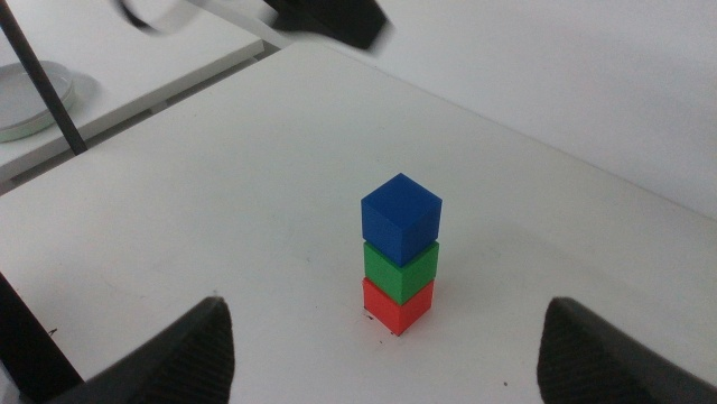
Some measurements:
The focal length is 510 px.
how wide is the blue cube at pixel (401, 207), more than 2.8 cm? Yes
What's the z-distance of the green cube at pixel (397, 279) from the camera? Roughly 44.9 cm.
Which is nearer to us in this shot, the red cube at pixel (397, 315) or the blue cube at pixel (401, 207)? That would be the blue cube.
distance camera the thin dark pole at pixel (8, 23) 55.4 cm from the camera.
